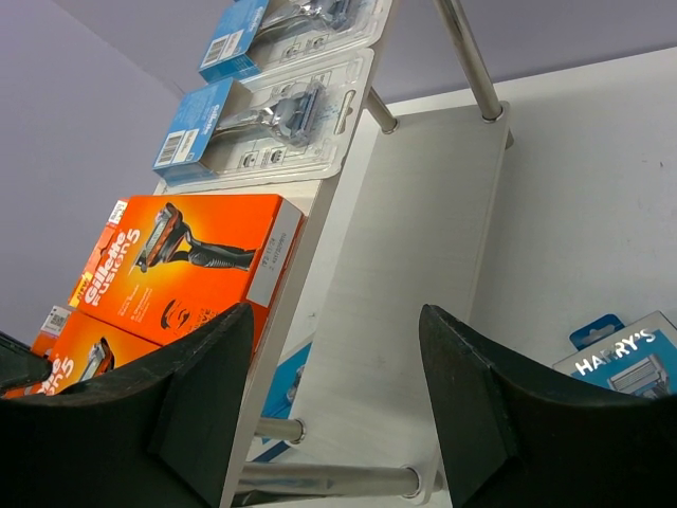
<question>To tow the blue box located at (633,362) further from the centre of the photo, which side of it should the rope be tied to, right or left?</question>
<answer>Right.</answer>
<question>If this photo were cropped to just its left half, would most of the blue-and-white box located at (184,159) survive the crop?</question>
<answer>Yes.</answer>
